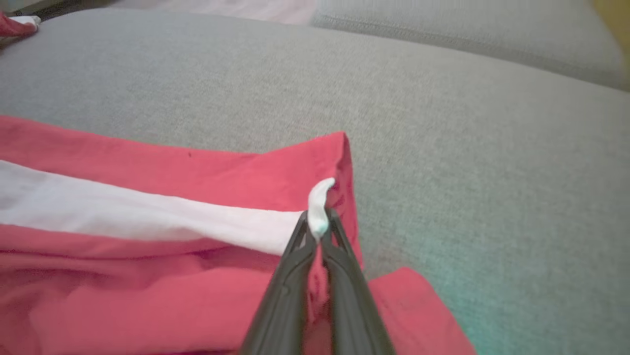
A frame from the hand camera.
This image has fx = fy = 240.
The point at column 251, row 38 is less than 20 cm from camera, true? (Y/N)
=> N
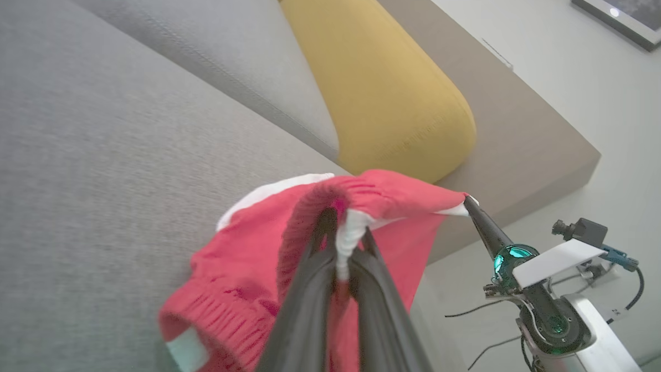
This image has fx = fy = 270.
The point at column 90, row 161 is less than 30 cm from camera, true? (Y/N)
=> Y
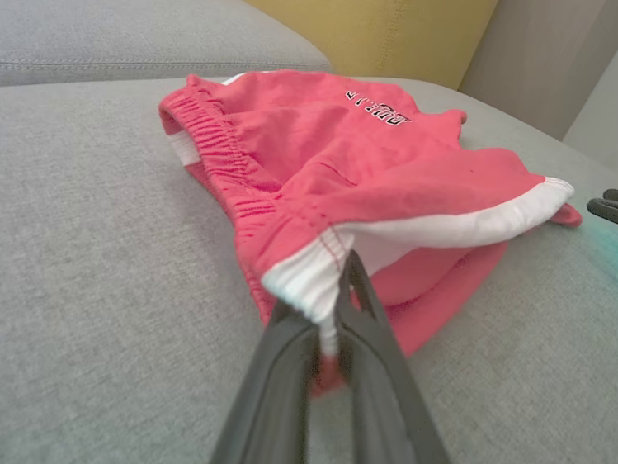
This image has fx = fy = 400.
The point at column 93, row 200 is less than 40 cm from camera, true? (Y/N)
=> Y
